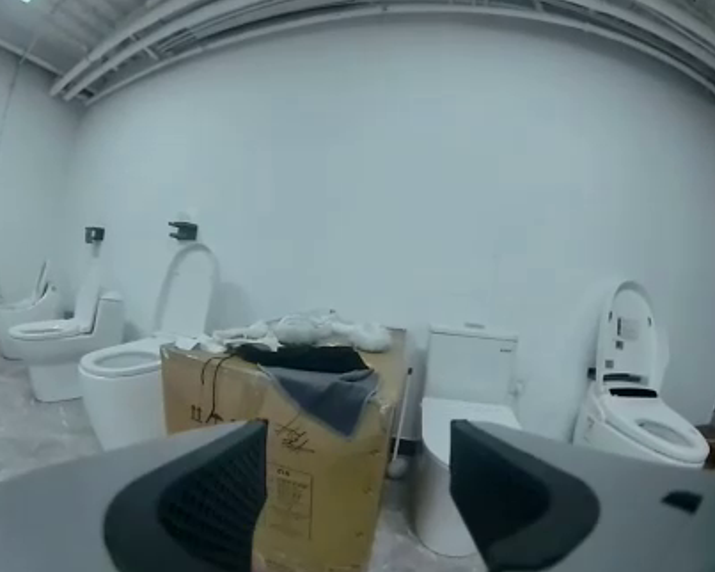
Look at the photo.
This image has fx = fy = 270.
how far away is the cardboard box at (304, 444) from the camera in this shot
A) 22.2cm
B) 45.1cm
C) 10.9cm
D) 91.8cm
B)
Does the surface at (375, 86) or the surface at (277, 420) sit farther from the camera?
A) the surface at (375, 86)
B) the surface at (277, 420)
A)
Given 200cm, is the surface at (598, 192) nearer the camera than that?
A) Yes
B) No
A)
how far the surface at (334, 398) from the cardboard box at (304, 444)
A) 20.6cm
B) 38.0cm
C) 11.1cm
C)
Distance of the surface at (146, 103) relative to the surface at (598, 192)?
A) 1475.5cm
B) 681.9cm
C) 315.2cm
C)
i need the depth for the surface at (334, 398)
A) 45.7cm
B) 149.4cm
C) 82.6cm
A)
The surface at (146, 103) nearer to the lens than the surface at (428, 258)?
A) No
B) Yes
A)
What's the z-distance of the surface at (440, 343) from the camera?
A) 99.6cm
B) 186.4cm
A)
